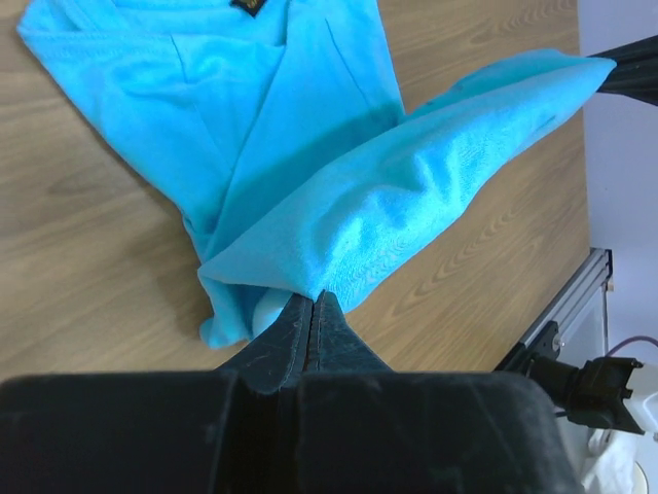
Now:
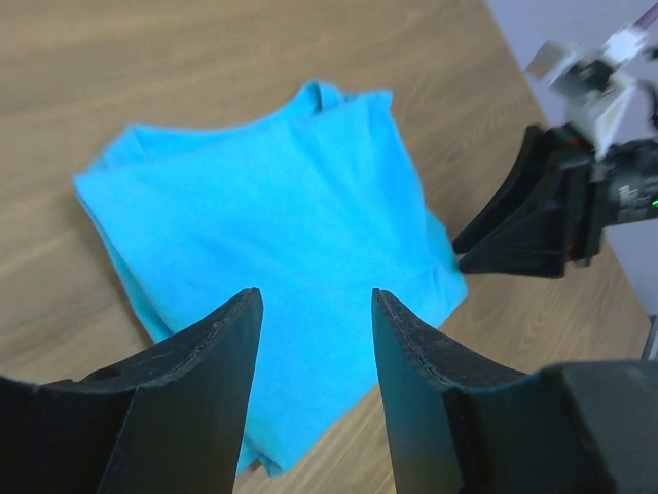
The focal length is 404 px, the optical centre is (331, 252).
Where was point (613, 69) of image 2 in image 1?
moved
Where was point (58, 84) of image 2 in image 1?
out of view
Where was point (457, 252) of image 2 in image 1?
hidden
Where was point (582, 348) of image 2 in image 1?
[529, 254]
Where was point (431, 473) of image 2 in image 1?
on the gripper
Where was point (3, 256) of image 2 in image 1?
out of view
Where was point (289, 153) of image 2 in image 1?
out of view
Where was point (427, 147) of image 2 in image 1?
[458, 19]
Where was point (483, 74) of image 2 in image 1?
out of view
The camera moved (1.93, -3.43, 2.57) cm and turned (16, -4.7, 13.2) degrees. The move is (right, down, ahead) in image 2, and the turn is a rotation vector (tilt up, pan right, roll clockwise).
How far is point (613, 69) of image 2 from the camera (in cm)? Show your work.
Same point in image 1: it moved, so can't triangulate
Depth: about 24.5 cm
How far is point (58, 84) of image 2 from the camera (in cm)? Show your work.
Same point in image 1: out of view, so can't triangulate
Depth: about 23.5 cm
